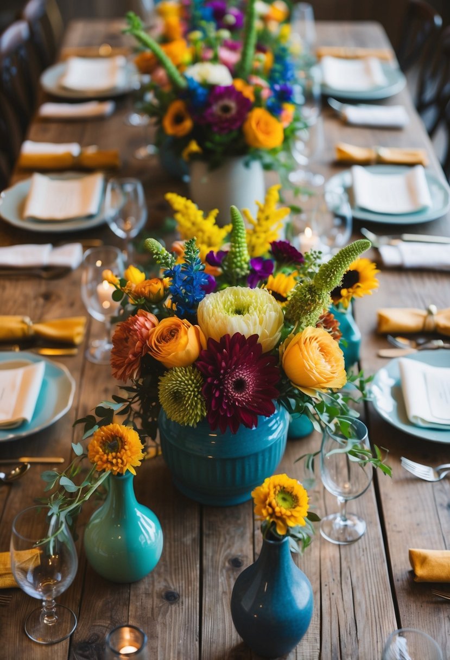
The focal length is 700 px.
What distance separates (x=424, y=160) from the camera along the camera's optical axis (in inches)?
82.9

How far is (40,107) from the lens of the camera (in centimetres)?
248

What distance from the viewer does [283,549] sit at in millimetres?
830

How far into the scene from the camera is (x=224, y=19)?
2.35 meters

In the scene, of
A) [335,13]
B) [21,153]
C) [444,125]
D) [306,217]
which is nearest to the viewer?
[306,217]

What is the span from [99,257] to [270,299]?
64 cm

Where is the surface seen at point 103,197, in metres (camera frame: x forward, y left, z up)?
(1.95, 0.34, 0.37)

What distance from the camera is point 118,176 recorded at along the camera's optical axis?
2.08 m

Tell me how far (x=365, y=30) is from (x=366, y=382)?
7.85ft

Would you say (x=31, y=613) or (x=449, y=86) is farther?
(x=449, y=86)

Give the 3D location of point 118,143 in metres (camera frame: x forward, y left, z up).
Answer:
(2.27, 0.34, 0.60)

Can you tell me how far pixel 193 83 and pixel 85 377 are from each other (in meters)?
0.72

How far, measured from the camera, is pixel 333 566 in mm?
1039

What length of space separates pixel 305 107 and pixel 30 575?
1.66 m

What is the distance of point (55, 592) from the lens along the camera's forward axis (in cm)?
94

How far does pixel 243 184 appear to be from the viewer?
5.66 feet

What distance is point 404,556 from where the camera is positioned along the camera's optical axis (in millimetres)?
1056

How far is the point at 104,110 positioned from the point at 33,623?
187cm

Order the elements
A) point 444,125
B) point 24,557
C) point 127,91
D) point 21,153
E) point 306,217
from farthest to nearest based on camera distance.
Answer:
point 444,125 > point 127,91 > point 21,153 > point 306,217 > point 24,557

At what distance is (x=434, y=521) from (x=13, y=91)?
2.32 meters

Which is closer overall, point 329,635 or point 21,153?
point 329,635

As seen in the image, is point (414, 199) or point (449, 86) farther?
point (449, 86)

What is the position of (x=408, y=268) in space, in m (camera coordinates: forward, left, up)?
(1.71, -0.45, 0.15)
